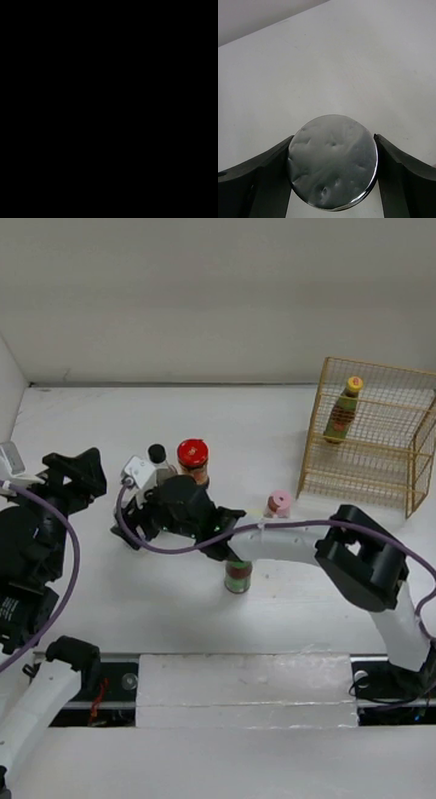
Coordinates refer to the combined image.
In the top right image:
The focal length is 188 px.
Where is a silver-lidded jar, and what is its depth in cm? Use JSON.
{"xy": [333, 163], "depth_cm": 10.5}
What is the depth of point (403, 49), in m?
0.321
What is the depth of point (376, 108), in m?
0.281
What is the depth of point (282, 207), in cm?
11.1
